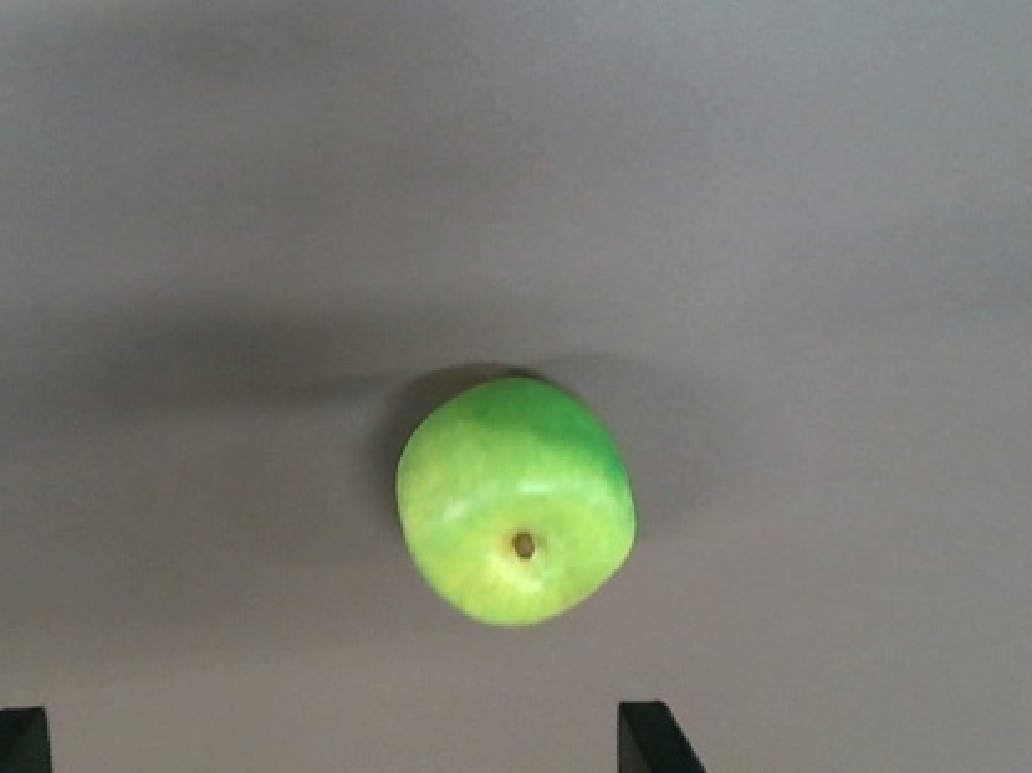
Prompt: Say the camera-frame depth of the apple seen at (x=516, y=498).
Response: 30.8 centimetres.

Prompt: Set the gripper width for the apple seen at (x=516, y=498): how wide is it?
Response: 7.7 centimetres.

